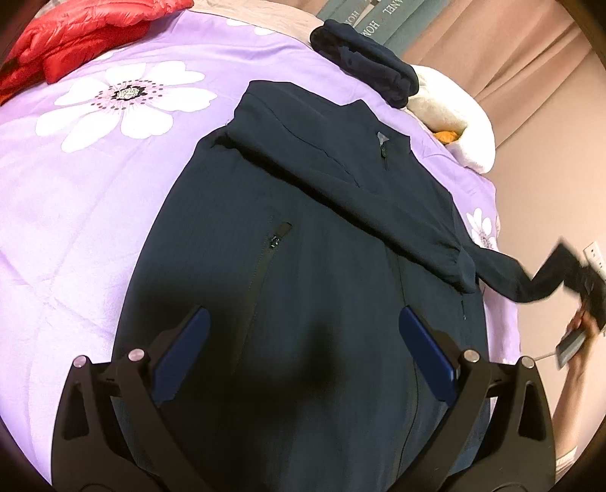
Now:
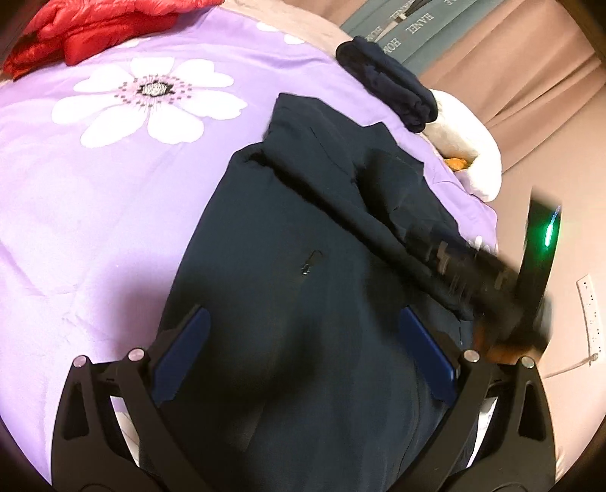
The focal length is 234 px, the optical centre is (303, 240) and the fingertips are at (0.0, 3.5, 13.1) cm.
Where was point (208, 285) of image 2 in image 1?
[173, 262]
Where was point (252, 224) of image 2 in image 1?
[216, 202]
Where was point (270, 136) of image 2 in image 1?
[234, 121]
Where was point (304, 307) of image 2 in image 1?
[273, 279]
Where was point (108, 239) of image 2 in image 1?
[84, 228]
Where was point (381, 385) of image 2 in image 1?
[370, 366]
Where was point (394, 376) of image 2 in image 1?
[385, 355]
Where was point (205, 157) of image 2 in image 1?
[172, 146]
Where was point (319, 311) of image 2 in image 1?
[292, 284]
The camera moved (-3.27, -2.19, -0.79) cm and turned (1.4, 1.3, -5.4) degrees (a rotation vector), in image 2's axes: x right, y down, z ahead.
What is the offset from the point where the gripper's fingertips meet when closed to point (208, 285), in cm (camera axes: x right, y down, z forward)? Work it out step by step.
Match in image 1: (173, 262)
Lens distortion: too large to triangulate
Depth by eye ≈ 15.4 cm
Right of the camera ≈ -6.8 cm
Down from the camera ≈ 3.2 cm
Offset = (right, down, depth) - fingertips = (-6.8, 3.2, 15.4) - (0.0, 3.5, 13.1) = (-6.8, -0.3, 2.3) cm
Between the fingers? no
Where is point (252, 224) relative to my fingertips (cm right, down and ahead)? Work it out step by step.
Match in image 1: (216, 202)
Lens distortion: too large to triangulate
Depth by eye ≈ 20.1 cm
Right of the camera = (x - centre x) · depth / focal length = (252 - 303) · 20.1 / 234 = -4.4 cm
Down from the camera = (y - centre y) · depth / focal length = (224 - 240) · 20.1 / 234 = -1.4 cm
Offset = (right, down, depth) - fingertips = (-4.4, -1.4, 20.1) - (0.0, 3.5, 13.1) = (-4.4, -4.9, 7.0) cm
Between the fingers? no
